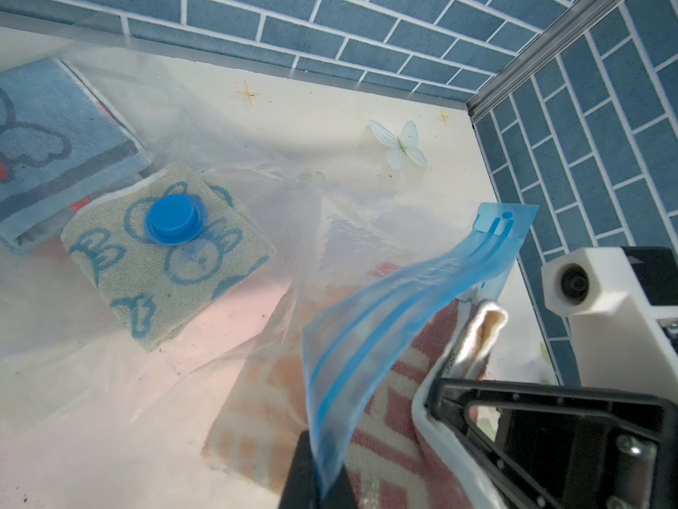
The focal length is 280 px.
Operator: depth from camera for the surface at (569, 132)
(in centimetres) Just the number.
Robot: 55.7
Operator: For the log: distance between the surface at (100, 445) and the surface at (318, 191) (centimetres)? Just the number.
Robot: 32.6
Operator: Work out whether the surface at (100, 445) or the surface at (463, 208) is the more distant one.
Robot: surface at (463, 208)
Operator: Checking: how far is the surface at (38, 357) from my camera right now (centimetres)? Just the number.
Robot: 20.3
Operator: From this vantage point, how far off is the surface at (137, 306) (centimetres)? Just the number.
Robot: 23.3
Operator: Distance from camera: which is greater, the surface at (318, 191) or the surface at (640, 488)?
Robot: surface at (318, 191)
